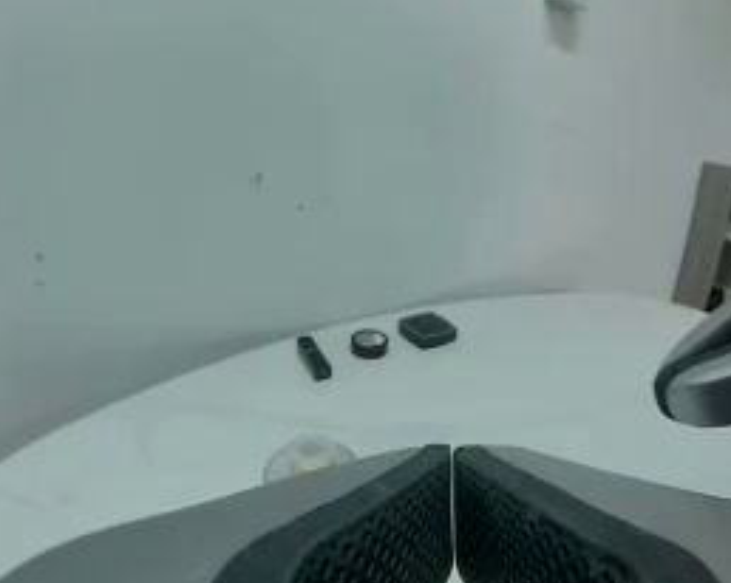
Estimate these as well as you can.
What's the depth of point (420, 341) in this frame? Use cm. About 58.1 cm
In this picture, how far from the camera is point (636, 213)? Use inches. About 40.4 in
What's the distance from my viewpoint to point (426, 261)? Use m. About 0.678 m
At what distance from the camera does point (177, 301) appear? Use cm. About 50.0 cm
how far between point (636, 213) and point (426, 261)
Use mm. About 755 mm
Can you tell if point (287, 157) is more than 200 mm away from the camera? Yes
